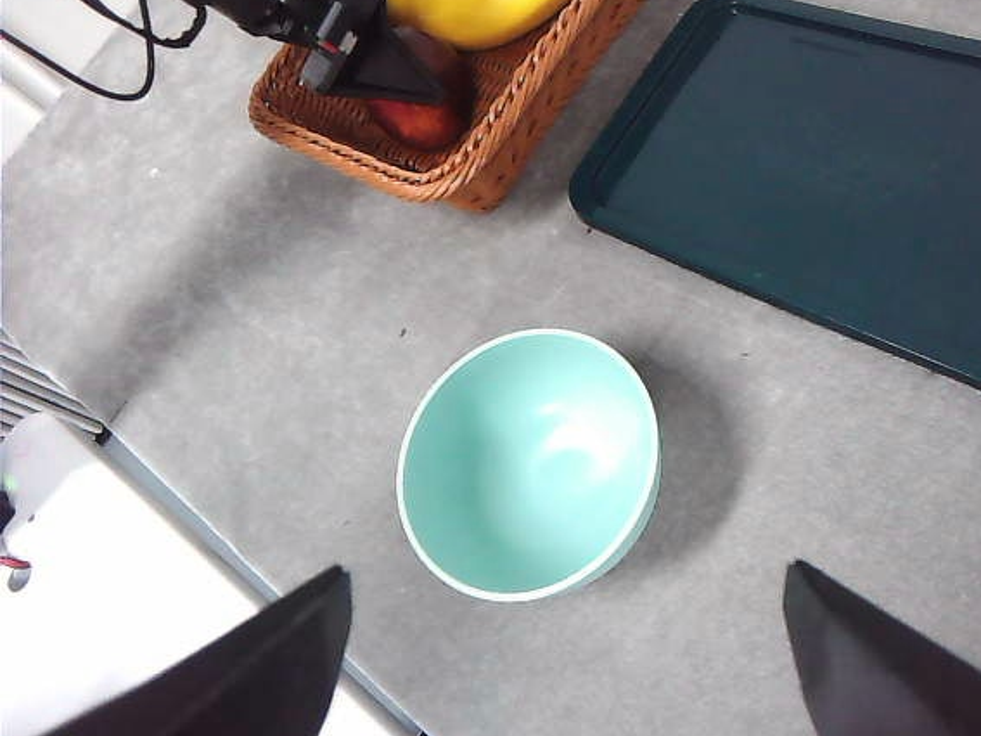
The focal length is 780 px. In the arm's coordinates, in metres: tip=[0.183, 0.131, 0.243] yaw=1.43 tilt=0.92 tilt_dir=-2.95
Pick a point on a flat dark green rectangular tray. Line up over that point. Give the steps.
Flat dark green rectangular tray: pixel (848, 180)
Going straight down, the gripper lands at: (786, 721)
Gap right in the image ≈ 0.062 m
Gap up in the image ≈ 0.242 m
Image right, in the arm's axes = (cos(yaw), sin(yaw)) = (cos(1.43), sin(1.43)) = (0.140, 0.990)
Image up, in the arm's axes = (-sin(yaw), cos(yaw)) = (-0.990, 0.140)
Move = gap right * image right + gap up * image up = 0.062 * (0.140, 0.990) + 0.242 * (-0.990, 0.140) = (-0.231, 0.095) m
New position = tip + move = (0.183, 0.131) + (-0.231, 0.095) = (-0.048, 0.226) m
Length of the move = sqrt((-0.231)^2 + 0.095^2) = 0.250 m
Lined up before moving (within 0.02 m)? 0.250 >= 0.02, so no
